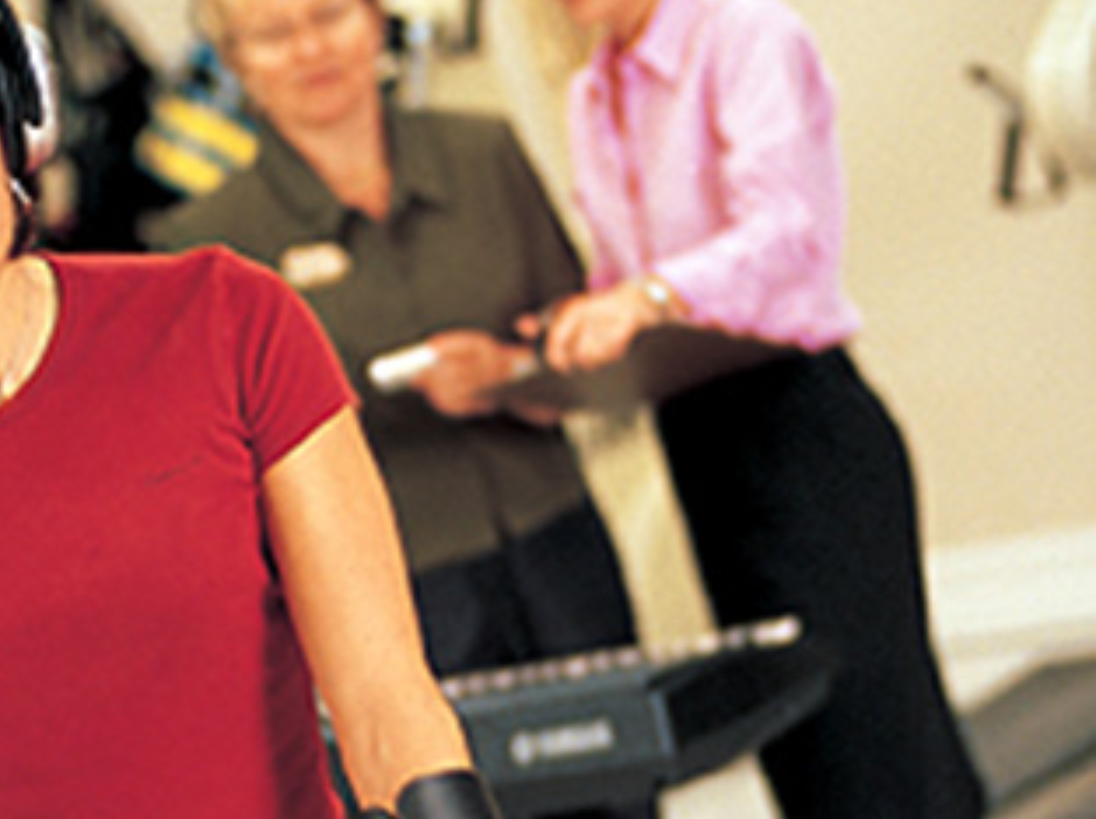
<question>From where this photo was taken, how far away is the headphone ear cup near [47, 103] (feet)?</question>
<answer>5.1ft</answer>
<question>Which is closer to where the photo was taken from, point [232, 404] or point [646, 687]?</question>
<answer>point [232, 404]</answer>
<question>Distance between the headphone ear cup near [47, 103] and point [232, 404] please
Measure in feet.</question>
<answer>0.6ft</answer>
